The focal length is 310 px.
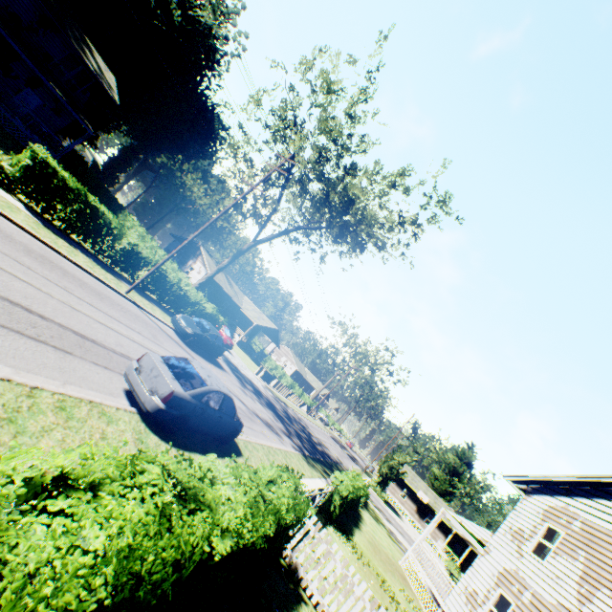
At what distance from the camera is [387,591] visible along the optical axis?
13.0 meters

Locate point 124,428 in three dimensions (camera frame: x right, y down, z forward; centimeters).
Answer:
(-387, 262, 653)

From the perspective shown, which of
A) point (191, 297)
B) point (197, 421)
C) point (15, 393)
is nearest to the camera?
point (15, 393)

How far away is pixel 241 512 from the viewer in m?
4.11

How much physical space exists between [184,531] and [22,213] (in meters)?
14.8

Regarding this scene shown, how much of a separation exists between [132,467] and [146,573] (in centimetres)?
89

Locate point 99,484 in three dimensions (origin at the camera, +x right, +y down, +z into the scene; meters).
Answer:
(-1.69, 1.46, 2.51)

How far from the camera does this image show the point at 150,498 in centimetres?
281

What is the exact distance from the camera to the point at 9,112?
21.1 m

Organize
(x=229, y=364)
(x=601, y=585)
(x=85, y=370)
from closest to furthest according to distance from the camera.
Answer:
(x=85, y=370) → (x=601, y=585) → (x=229, y=364)

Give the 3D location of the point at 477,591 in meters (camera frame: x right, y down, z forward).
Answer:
(7.75, 12.89, 13.82)

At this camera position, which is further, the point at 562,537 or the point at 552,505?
the point at 552,505

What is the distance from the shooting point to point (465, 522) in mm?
17609

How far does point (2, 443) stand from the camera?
13.3 ft

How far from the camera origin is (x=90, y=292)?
11.8 meters

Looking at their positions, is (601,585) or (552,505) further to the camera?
(552,505)

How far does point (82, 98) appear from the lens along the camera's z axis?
88.5 feet

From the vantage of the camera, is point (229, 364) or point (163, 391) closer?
point (163, 391)

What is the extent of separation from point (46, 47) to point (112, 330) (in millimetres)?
28422

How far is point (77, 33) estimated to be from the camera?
2642 cm

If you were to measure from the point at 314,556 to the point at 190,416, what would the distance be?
4.72 metres

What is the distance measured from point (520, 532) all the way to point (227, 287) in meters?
42.0

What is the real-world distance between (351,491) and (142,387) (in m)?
11.2
